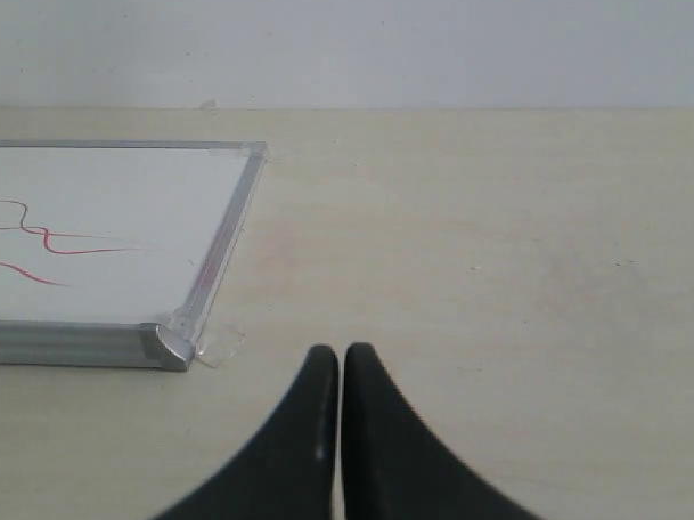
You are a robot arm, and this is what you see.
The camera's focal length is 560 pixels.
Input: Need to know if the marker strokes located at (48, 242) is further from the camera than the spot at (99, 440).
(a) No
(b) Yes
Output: b
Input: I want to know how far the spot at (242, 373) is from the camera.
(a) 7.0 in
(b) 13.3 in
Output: b
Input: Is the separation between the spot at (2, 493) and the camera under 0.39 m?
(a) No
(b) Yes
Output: b
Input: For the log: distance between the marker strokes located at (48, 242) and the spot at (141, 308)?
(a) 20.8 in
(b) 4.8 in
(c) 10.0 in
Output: b
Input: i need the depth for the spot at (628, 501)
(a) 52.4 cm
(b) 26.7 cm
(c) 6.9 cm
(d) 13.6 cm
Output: b
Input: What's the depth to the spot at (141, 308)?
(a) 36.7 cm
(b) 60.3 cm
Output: a
